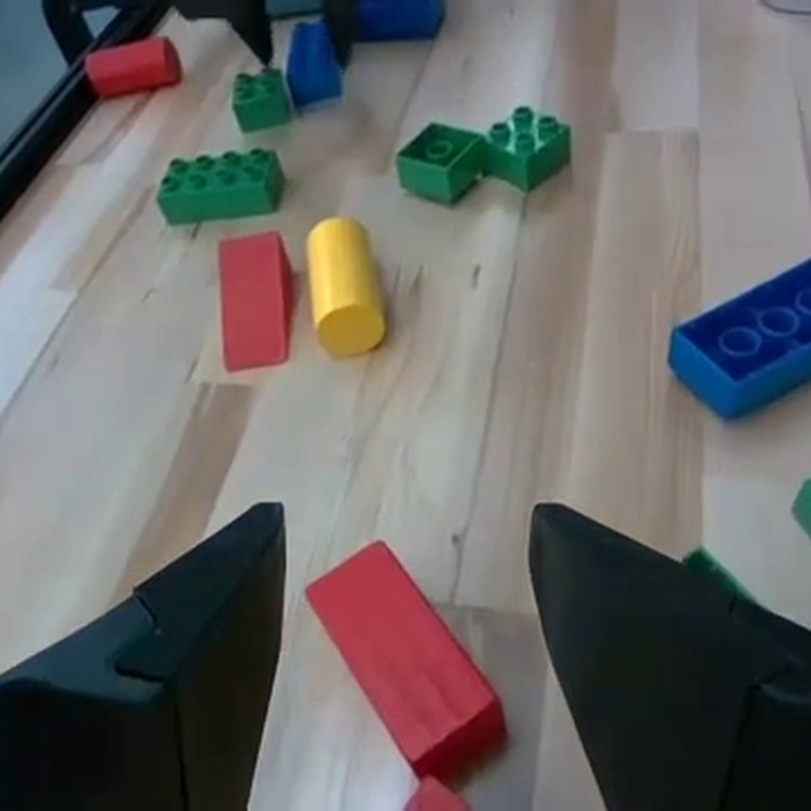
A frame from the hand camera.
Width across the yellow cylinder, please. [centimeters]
3.0

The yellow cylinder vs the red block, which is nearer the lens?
red block

